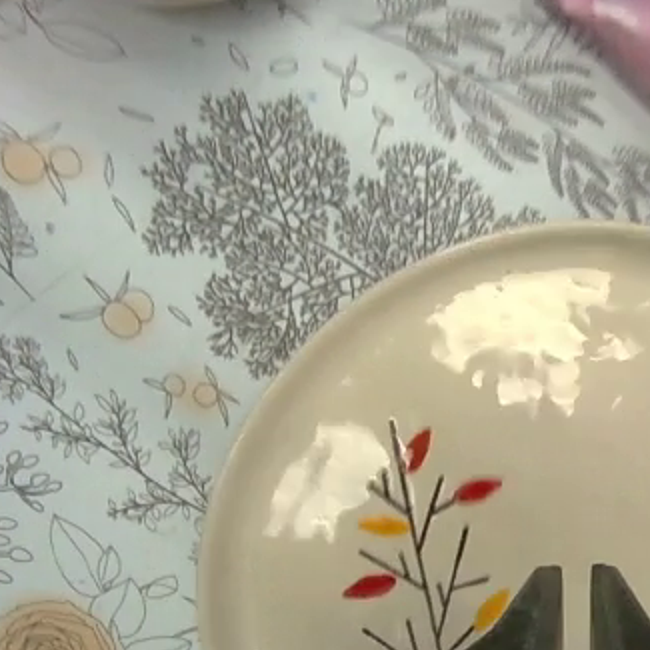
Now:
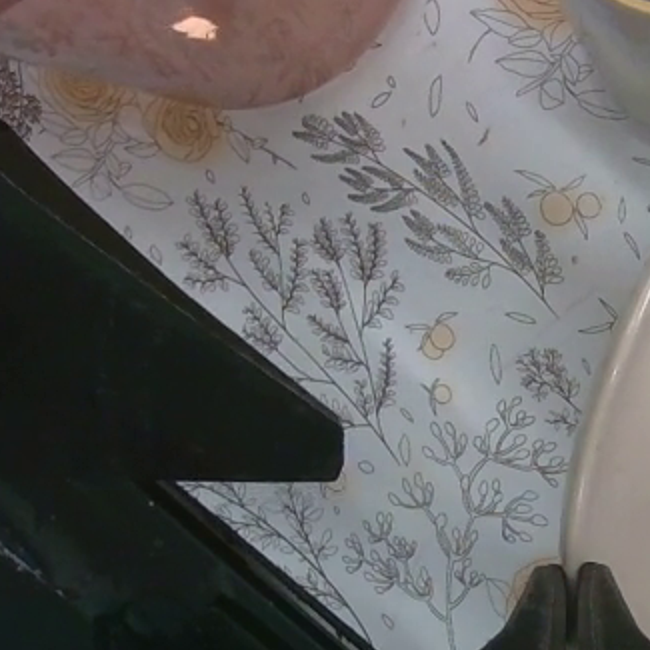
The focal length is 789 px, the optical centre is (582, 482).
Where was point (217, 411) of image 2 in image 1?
out of view
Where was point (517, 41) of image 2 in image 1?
out of view
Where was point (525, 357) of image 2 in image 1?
out of view
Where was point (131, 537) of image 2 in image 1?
out of view
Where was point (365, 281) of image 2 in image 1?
out of view
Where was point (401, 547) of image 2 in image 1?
out of view
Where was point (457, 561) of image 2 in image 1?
out of view
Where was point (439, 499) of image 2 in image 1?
out of view
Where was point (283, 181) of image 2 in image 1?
out of view
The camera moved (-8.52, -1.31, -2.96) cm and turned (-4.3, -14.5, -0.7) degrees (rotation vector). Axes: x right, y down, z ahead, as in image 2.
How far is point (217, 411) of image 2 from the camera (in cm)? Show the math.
Match in image 1: out of view, so can't triangulate
Estimated depth ≈ 14.4 cm
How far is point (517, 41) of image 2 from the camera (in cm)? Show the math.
Match in image 1: out of view, so can't triangulate
Estimated depth ≈ 25.6 cm
